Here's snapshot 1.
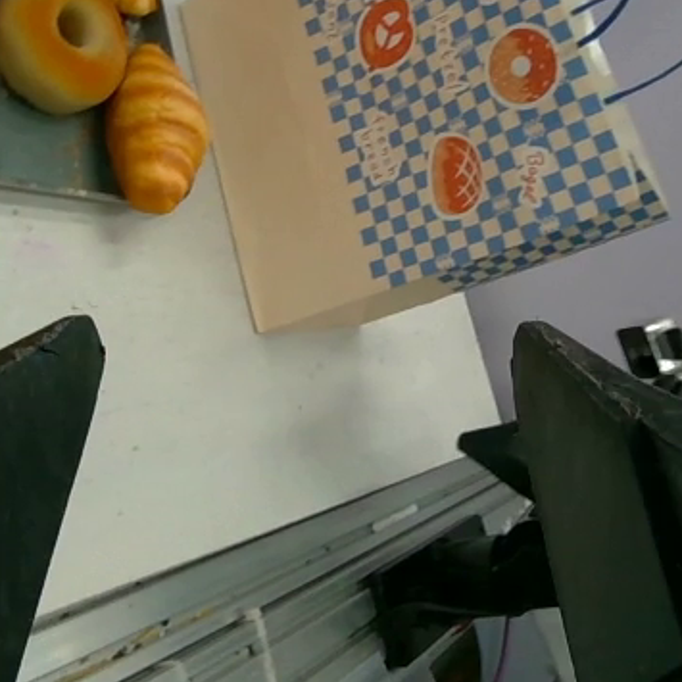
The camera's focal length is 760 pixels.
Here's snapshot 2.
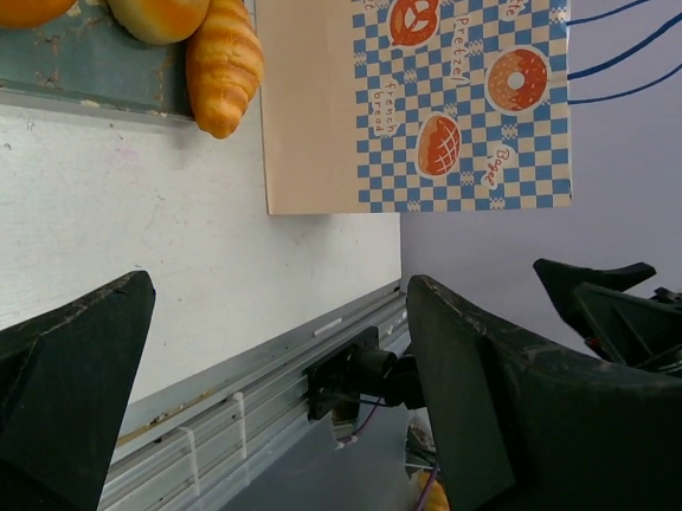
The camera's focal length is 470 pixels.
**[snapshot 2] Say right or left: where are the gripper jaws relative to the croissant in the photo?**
right

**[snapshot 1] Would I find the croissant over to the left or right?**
left

